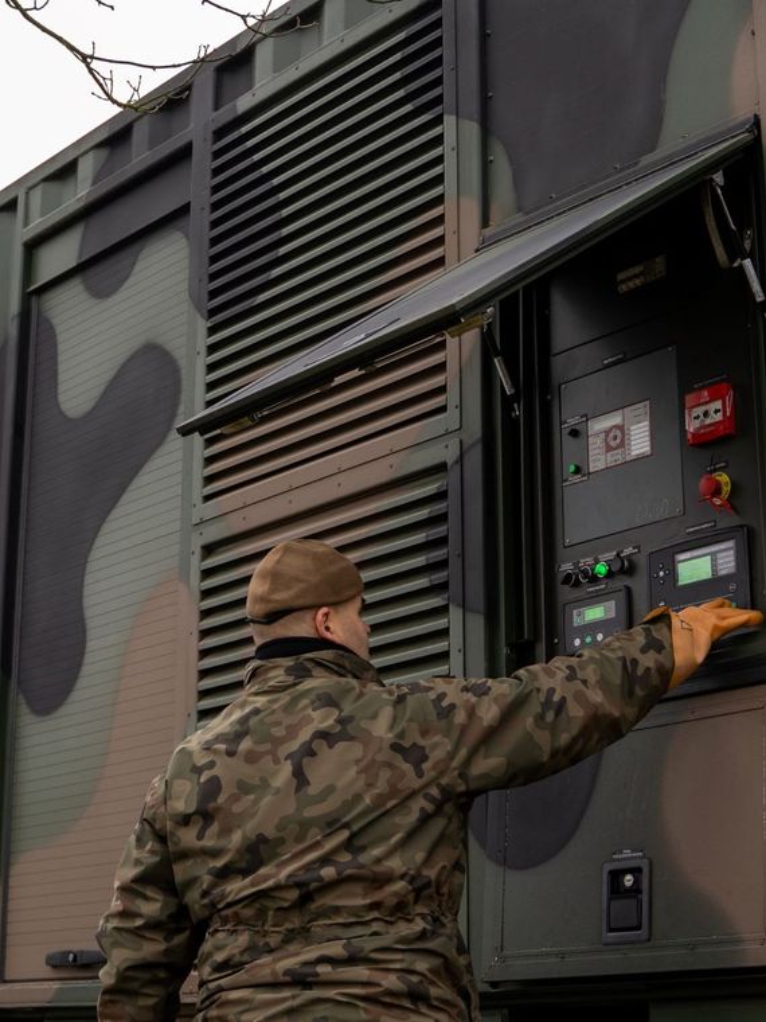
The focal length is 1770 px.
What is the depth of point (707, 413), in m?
3.69
